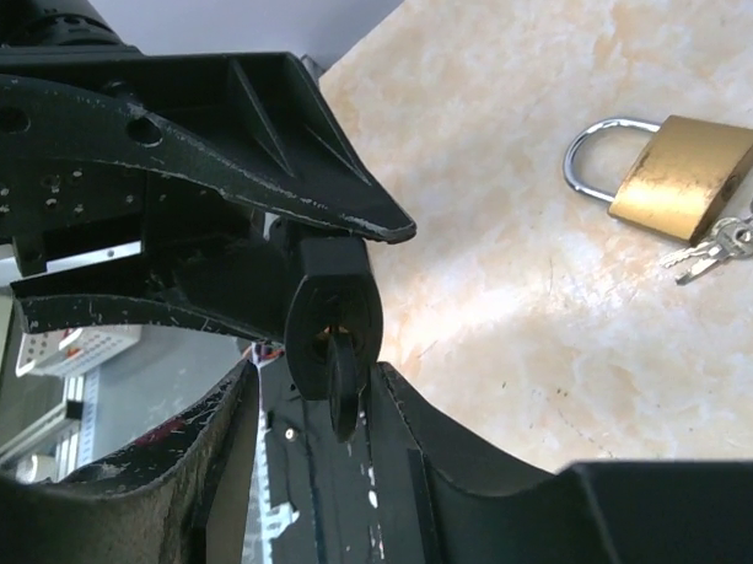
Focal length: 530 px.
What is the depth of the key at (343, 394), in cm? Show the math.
True size ≈ 3.0 cm
Endpoints: (343, 333), (343, 440)
Size in the image = 440 - 333 = 107 px
Distance = focal length × true size / size in the image = 530 × 3.0 / 107 = 14.9 cm
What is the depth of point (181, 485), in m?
0.07
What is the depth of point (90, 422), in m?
0.75
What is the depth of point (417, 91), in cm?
48.6
